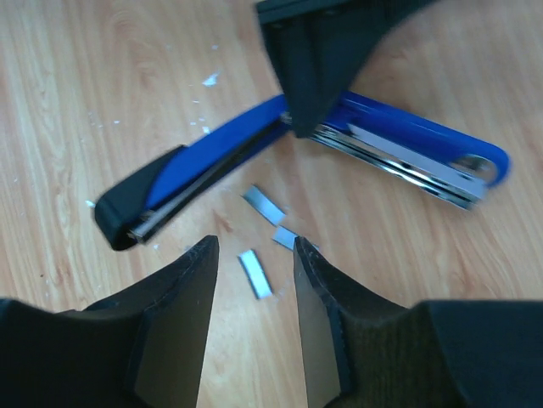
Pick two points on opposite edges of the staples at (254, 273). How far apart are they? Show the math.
True size ≈ 3.7 cm
Opposite edges: (245, 252), (265, 297)
Apparent size = √((265 − 245)² + (297 − 252)²) = 49 px
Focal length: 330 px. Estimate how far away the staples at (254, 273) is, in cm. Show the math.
Distance from the camera = focal length × true size / apparent size = 330 × 3.7 / 49 = 24.9 cm
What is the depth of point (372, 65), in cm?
25.5
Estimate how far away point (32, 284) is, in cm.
27.5
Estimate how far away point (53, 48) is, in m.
0.288
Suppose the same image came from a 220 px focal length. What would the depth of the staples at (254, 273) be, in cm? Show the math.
Distance from the camera = focal length × true size / apparent size = 220 × 3.7 / 49 = 16.6 cm
